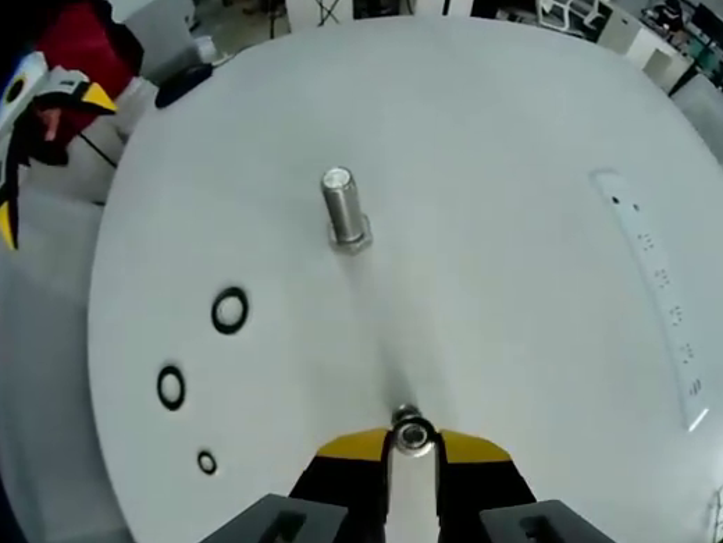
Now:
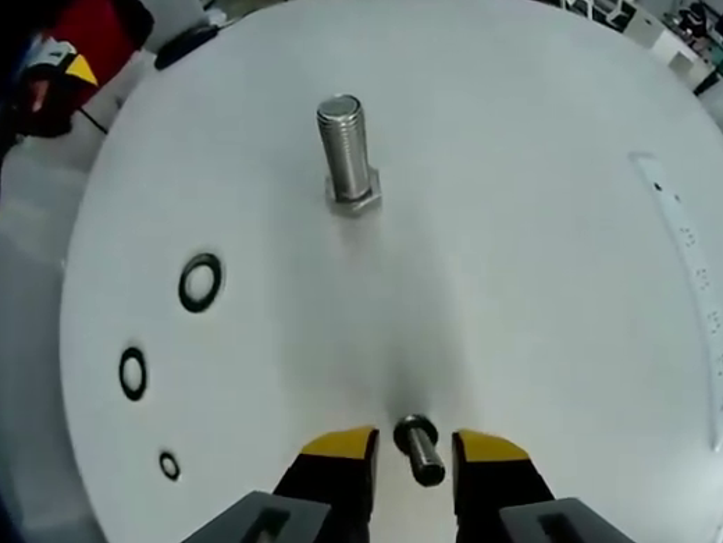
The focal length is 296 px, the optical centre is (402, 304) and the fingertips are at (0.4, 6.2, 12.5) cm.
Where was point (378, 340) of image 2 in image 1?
[376, 355]
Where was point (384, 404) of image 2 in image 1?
[385, 409]
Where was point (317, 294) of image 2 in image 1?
[326, 318]
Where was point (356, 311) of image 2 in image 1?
[358, 331]
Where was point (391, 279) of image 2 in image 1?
[383, 303]
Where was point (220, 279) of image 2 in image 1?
[247, 307]
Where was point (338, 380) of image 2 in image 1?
[347, 389]
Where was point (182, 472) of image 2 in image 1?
[219, 467]
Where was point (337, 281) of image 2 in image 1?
[341, 307]
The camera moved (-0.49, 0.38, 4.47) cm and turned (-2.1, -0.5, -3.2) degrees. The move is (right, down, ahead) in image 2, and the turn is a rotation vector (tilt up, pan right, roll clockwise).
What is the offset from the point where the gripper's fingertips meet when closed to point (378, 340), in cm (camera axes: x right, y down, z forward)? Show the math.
Match in image 1: (376, 355)
Lens distortion: small
Without the rotation = (376, 355) rotated by (2.1, 0.5, 3.2) degrees = (376, 342)
Disparity in x = 376 - 378 = -2 px, too small to triangulate
Depth: about 14.1 cm
Right of the camera = (x - centre x) * depth / focal length = (378 - 402) * 14.1 / 296 = -1.1 cm
Down from the camera = (y - centre y) * depth / focal length = (340 - 304) * 14.1 / 296 = 1.7 cm
From the fingertips = (right, down, depth) - fingertips = (-1.1, 1.7, 14.1) - (0.4, 6.2, 12.5) = (-1.5, -4.5, 1.6) cm
Is that point where the fingertips would close? no
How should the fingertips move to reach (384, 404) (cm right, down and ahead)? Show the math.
Match in image 1: (385, 409)
Lens distortion: small
Without the rotation = (385, 409) rotated by (2.1, 0.5, 3.2) degrees = (382, 396)
Disparity in y = 396 - 404 = -8 px, too small to triangulate
Depth: about 13.4 cm
Right of the camera: about -0.9 cm
Down from the camera: about 4.7 cm
From the fingertips = (right, down, depth) - fingertips = (-0.9, 4.7, 13.4) - (0.4, 6.2, 12.5) = (-1.3, -1.5, 0.9) cm
Is that point where the fingertips would close? maybe
